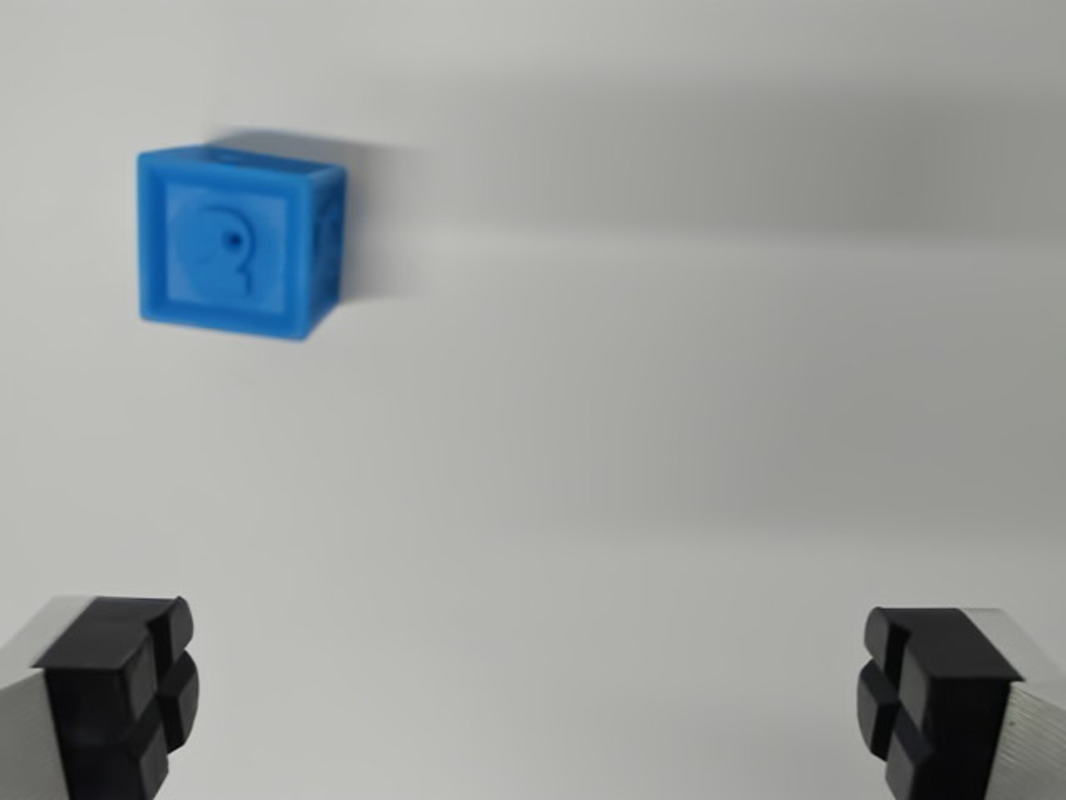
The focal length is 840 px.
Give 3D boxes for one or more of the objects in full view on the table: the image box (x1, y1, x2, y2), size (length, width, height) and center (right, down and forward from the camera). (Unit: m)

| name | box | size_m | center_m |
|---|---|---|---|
| blue toy block | [138, 147, 346, 338] | [0.055, 0.055, 0.052] | [-0.096, -0.057, 0.297] |

